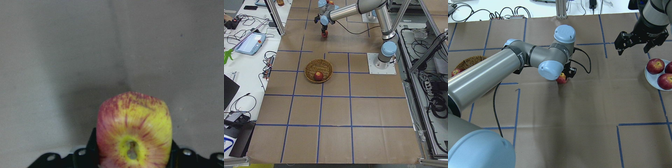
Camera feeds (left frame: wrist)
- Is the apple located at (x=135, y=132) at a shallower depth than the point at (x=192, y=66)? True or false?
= true
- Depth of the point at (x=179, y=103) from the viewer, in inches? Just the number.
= 6.7
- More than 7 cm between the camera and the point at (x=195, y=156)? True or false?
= true
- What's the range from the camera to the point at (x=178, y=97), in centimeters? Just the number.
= 16.8
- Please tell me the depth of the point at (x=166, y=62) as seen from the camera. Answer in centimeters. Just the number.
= 16.0
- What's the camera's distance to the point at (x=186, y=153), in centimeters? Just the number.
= 10.3
